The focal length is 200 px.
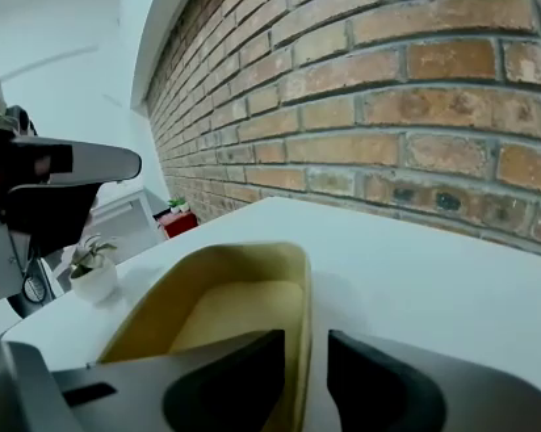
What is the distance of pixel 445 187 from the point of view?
191 mm

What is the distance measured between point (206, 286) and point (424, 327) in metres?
0.187

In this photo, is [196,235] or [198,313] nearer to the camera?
[198,313]

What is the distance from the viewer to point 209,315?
155 millimetres

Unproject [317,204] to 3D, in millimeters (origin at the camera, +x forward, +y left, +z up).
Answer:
(366, -87, 23)

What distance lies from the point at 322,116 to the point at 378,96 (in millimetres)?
102

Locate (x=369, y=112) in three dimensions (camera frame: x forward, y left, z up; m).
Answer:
(0.243, -0.134, 0.150)

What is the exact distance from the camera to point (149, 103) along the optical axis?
4.711ft

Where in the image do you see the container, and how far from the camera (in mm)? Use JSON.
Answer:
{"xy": [219, 302], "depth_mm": 162}

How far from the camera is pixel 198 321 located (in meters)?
0.154

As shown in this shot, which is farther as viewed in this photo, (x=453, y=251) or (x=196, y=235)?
(x=196, y=235)

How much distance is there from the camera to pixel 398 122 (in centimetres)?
21.6

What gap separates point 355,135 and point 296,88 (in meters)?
0.147

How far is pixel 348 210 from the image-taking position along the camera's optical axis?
313 mm

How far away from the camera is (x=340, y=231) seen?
26.2cm

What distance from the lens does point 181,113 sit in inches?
33.52

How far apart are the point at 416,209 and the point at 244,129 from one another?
0.433 m

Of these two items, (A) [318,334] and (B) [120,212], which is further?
(B) [120,212]
